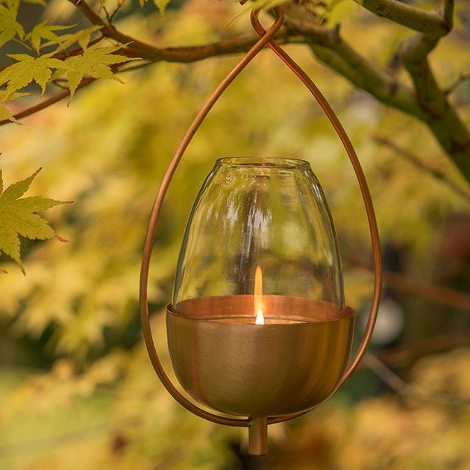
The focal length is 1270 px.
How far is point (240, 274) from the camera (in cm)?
73.0
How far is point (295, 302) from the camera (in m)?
0.741
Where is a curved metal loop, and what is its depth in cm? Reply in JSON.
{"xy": [168, 176], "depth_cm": 69.0}
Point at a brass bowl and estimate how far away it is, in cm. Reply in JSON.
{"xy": [259, 353], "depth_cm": 66.7}
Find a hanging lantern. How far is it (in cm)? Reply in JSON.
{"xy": [259, 283], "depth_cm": 72.4}
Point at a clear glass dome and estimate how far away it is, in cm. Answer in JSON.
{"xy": [259, 235], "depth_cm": 72.1}
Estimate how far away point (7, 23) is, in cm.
80.6
